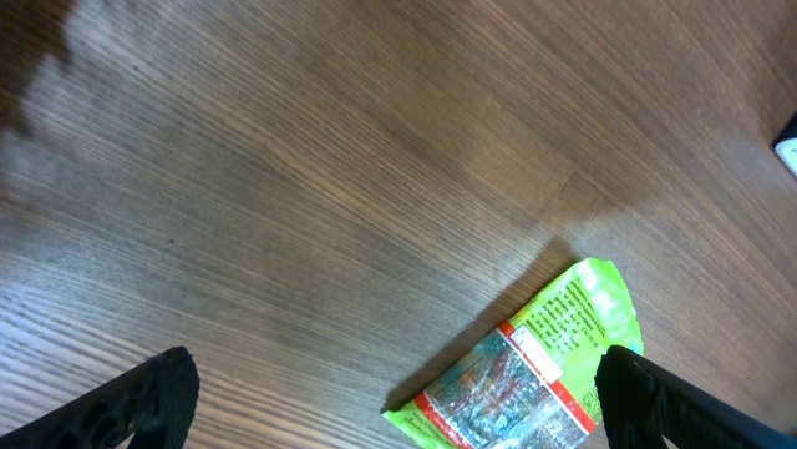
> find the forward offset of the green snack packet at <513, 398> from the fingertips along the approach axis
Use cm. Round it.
12
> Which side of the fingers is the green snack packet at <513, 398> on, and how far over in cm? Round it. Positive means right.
+8
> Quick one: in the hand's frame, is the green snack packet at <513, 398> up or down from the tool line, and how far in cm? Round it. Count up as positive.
-15
